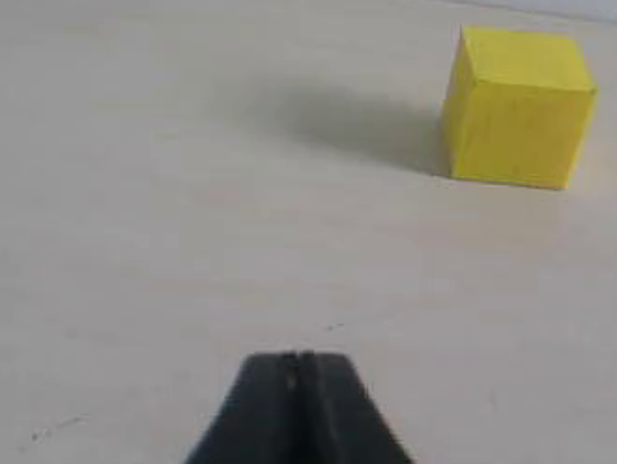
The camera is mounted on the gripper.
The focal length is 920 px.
Looking through the camera, the yellow cube @ x=516, y=105 is about 17.6 in away.
Seen from the camera, of the spot at x=344, y=158 and the spot at x=494, y=393 the further one is the spot at x=344, y=158.
The estimated distance from the yellow cube @ x=516, y=105 to the spot at x=494, y=393 is 6.0 in.
Looking through the camera, the spot at x=505, y=55 is about 18.2 in away.
In camera coordinates, the spot at x=206, y=315 has a depth of 15.1 in.
As the crow flies, the spot at x=283, y=320 to the spot at x=206, y=315 is 1.3 in.
